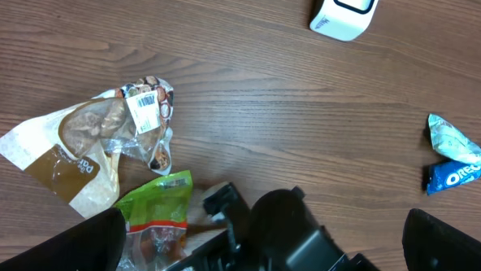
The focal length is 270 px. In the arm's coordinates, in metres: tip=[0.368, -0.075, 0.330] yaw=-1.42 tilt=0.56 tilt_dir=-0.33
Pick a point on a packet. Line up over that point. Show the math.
Packet: at (65, 146)
Spot straight below the gripper: (200, 158)
Gap right in the image ≈ -0.173 m
Gap up in the image ≈ 0.021 m
Image right, in the arm's axes = (cos(yaw), sin(yaw)) = (cos(-1.42), sin(-1.42)) = (0.150, -0.989)
Image up, in the arm's axes = (-sin(yaw), cos(yaw)) = (0.989, 0.150)
Move = gap right × image right + gap up × image up = -0.173 × (0.150, -0.989) + 0.021 × (0.989, 0.150) = (-0.005, 0.174) m
Target = tip + move = (0.368, -0.075) + (-0.005, 0.174) = (0.363, 0.099) m
Length of the move = √((-0.005)² + 0.174²) = 0.174 m
Lined up to begin with (within 0.02 m)? 0.174 ≥ 0.02, so no
